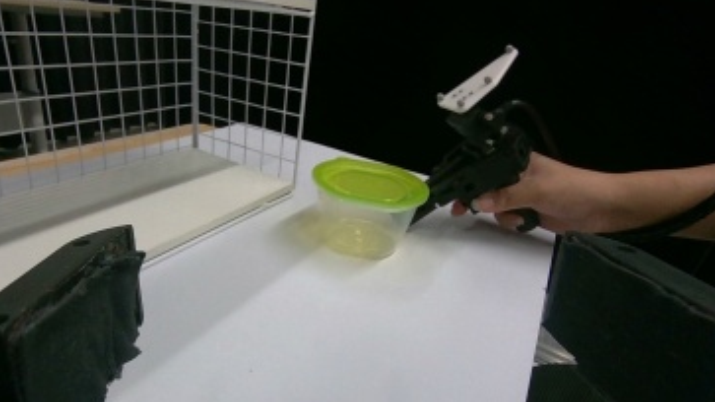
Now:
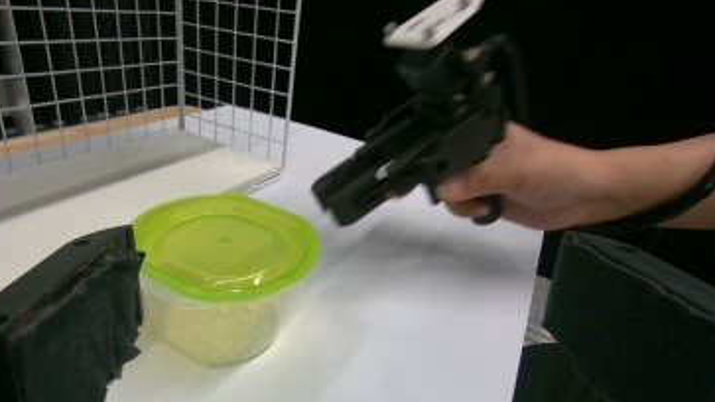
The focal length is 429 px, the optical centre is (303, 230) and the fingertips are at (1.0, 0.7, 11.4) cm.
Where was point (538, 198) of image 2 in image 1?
[557, 210]
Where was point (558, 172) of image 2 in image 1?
[571, 191]
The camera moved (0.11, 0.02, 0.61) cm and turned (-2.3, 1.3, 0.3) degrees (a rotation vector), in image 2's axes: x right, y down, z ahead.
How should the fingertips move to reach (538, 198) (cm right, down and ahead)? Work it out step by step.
In image 1: (557, 210)
Lens distortion: small
Without the rotation = (557, 210) rotated by (2.3, -1.3, -0.3) degrees = (545, 192)
Parallax in x = 545 - 538 = 7 px, too small to triangulate
Depth ≈ 30.8 cm
Right of the camera ≈ 17.0 cm
Down from the camera ≈ -2.4 cm
From the fingertips = (right, down, depth) - fingertips = (17.0, -2.4, 30.8) - (1.0, 0.7, 11.4) = (16.0, -3.1, 19.4) cm
Would closing now pinch that exact spot? no
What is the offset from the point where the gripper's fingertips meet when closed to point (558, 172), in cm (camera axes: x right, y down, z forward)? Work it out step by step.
In image 1: (571, 191)
Lens distortion: small
Without the rotation = (571, 191) rotated by (2.3, -1.3, -0.3) degrees = (559, 173)
Parallax in x = 559 - 558 = 1 px, too small to triangulate
Depth ≈ 29.7 cm
Right of the camera ≈ 17.8 cm
Down from the camera ≈ -4.1 cm
From the fingertips = (right, down, depth) - fingertips = (17.8, -4.1, 29.7) - (1.0, 0.7, 11.4) = (16.8, -4.8, 18.3) cm
Would closing now pinch that exact spot? no
